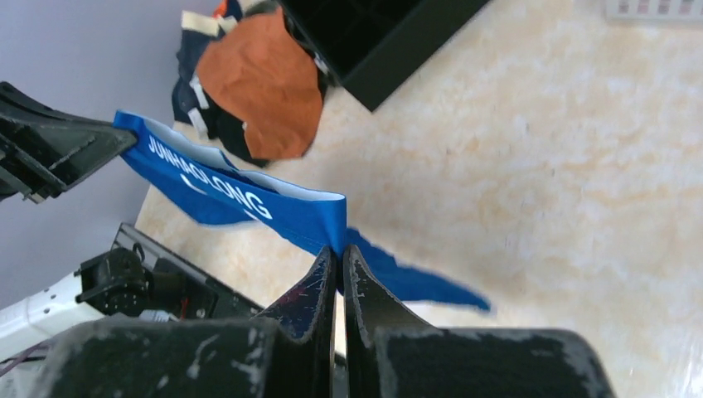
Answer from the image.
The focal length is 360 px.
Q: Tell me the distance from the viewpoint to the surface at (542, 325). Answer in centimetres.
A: 32.2
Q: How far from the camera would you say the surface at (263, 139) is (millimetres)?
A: 555
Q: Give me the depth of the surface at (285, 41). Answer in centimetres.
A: 50.6
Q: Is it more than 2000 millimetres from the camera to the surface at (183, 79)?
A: No
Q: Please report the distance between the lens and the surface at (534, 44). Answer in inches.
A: 15.5
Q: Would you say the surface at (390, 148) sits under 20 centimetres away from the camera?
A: No
